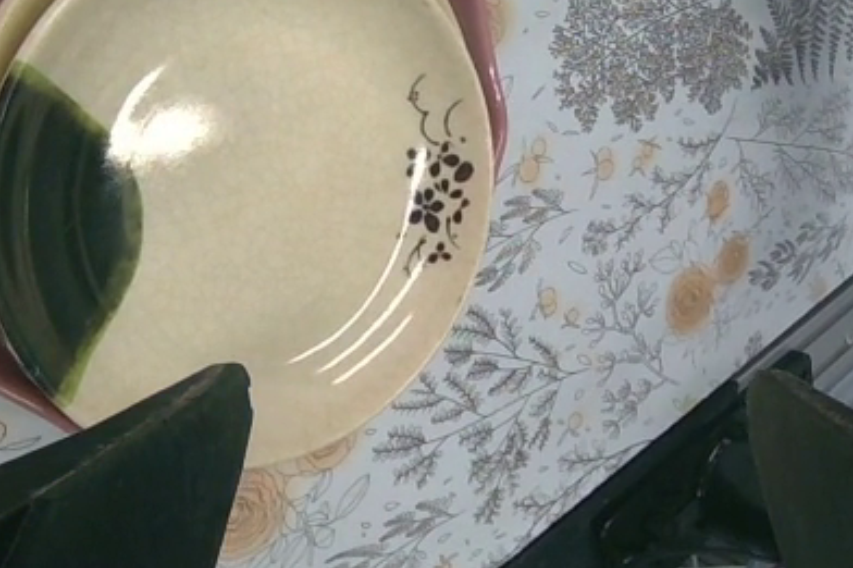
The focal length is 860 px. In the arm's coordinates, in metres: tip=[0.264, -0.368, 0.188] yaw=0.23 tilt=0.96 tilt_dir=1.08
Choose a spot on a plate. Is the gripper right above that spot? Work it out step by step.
Plate: at (240, 157)
Spot straight below the gripper: (204, 283)
Offset right in the image ≈ 0.012 m
Offset up in the image ≈ 0.033 m
Image right, in the arm's axes = (cos(yaw), sin(yaw)) = (cos(0.23), sin(0.23)) = (0.974, 0.228)
Image up, in the arm's axes = (-sin(yaw), cos(yaw)) = (-0.228, 0.974)
Move = offset right × image right + offset up × image up = 0.012 × (0.974, 0.228) + 0.033 × (-0.228, 0.974) = (0.004, 0.035) m
Target = tip + move = (0.264, -0.368) + (0.004, 0.035) = (0.268, -0.333) m
Distance to move = √(0.004² + 0.035²) = 0.035 m
Lined up (within 0.02 m)? 0.035 ≥ 0.02, so no
